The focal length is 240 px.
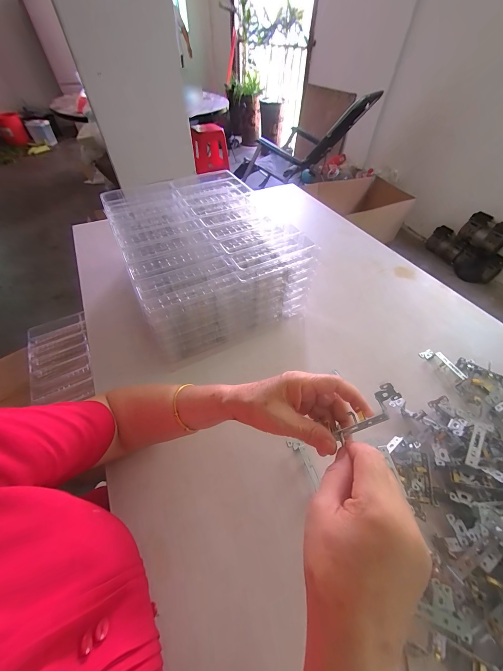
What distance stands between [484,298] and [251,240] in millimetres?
2189

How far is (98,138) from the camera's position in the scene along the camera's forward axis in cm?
159.6

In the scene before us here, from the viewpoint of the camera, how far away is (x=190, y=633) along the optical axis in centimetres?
28.6

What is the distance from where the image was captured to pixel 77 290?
5.902 ft

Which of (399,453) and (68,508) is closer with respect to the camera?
(68,508)

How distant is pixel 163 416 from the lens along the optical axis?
0.335 meters

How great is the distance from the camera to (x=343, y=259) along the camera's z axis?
0.802 metres

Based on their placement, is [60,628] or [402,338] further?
[402,338]

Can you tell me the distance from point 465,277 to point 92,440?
262.8 centimetres

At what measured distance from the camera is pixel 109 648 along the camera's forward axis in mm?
195

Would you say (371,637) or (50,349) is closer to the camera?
(371,637)

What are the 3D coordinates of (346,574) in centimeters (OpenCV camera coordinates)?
(6.2, 15.5, 15.8)

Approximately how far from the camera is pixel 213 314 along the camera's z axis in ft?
1.464

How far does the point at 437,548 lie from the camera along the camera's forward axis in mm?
334

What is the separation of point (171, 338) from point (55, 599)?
32.6cm

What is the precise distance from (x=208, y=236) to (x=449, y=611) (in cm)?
67.6

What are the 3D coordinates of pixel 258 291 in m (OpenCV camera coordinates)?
(0.015, -0.091, 0.502)

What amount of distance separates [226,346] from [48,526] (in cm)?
37.8

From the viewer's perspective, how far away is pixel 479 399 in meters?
0.455

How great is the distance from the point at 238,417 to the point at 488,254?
256.2 cm

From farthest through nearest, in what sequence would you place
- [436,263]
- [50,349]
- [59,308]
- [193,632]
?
1. [436,263]
2. [59,308]
3. [50,349]
4. [193,632]

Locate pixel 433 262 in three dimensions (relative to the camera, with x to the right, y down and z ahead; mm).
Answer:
(1545, -619, 2071)

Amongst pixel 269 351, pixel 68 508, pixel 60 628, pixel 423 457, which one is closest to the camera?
pixel 60 628
